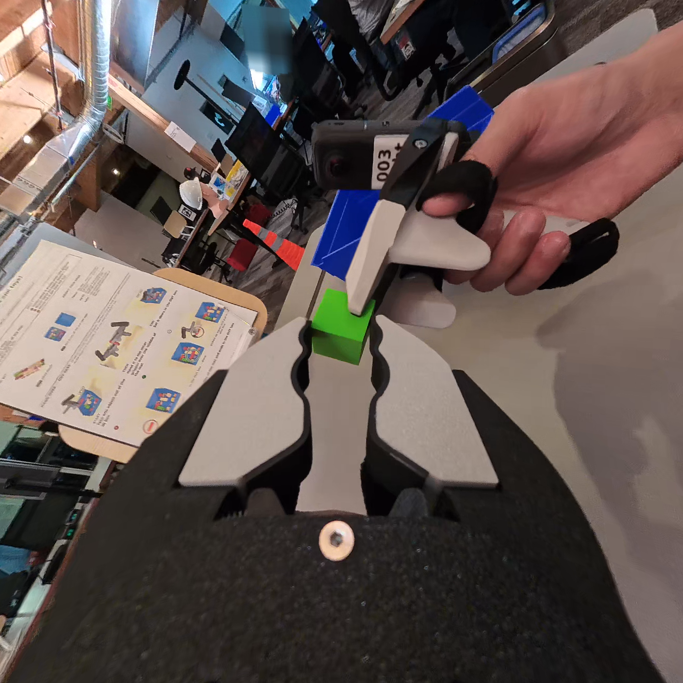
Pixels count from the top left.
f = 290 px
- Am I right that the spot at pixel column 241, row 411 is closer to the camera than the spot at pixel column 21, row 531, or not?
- Yes.
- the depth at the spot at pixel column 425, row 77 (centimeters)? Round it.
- 249 centimeters.
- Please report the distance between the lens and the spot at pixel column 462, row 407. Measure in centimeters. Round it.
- 8 centimeters.
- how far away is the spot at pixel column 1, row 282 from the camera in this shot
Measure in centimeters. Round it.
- 442 centimeters.
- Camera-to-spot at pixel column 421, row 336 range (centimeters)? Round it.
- 40 centimeters.
